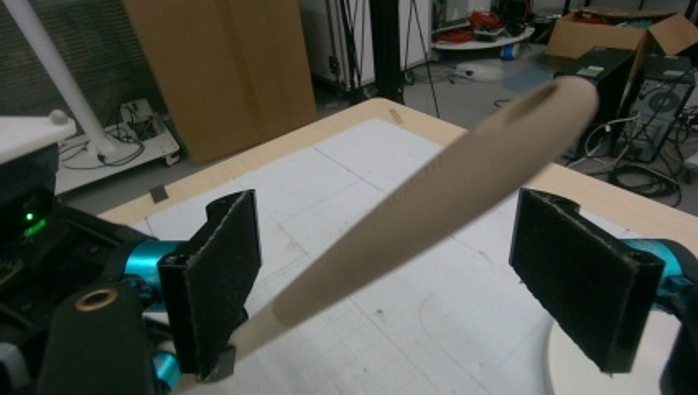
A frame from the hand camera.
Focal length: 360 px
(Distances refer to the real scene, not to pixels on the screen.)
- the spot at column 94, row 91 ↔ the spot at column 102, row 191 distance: 0.71 metres
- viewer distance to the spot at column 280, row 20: 1.75 metres
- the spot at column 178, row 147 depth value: 1.86 metres
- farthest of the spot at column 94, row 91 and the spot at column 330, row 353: The spot at column 94, row 91
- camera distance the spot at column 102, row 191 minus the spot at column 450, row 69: -0.87 metres
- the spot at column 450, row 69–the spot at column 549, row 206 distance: 2.78 metres
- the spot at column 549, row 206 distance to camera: 0.09 metres
